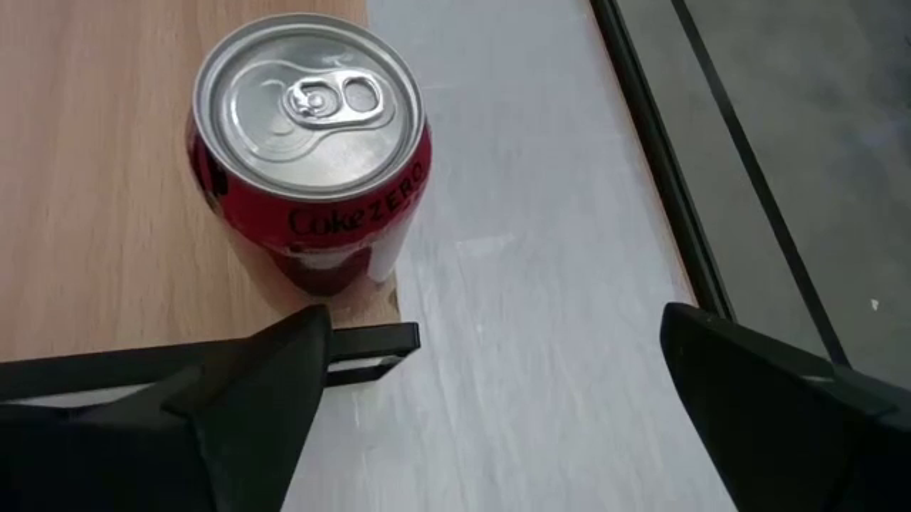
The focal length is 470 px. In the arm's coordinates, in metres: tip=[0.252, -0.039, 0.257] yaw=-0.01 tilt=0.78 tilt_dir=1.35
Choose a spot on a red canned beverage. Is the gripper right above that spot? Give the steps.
Red canned beverage: pixel (308, 134)
Spot straight below the gripper: (396, 416)
Offset right in the image ≈ -0.048 m
Offset up in the image ≈ 0.044 m
Image right, in the arm's axes = (cos(yaw), sin(yaw)) = (cos(-0.01), sin(-0.01)) = (1.000, -0.010)
Image up, in the arm's axes = (-sin(yaw), cos(yaw)) = (0.010, 1.000)
Move = offset right * image right + offset up * image up = -0.048 * (1.000, -0.010) + 0.044 * (0.010, 1.000) = (-0.048, 0.044) m
Target = tip + move = (0.252, -0.039) + (-0.048, 0.044) = (0.204, 0.005) m
Length of the move = sqrt((-0.048)^2 + 0.044^2) = 0.065 m
Lined up (within 0.02 m)? 0.065 >= 0.02, so no
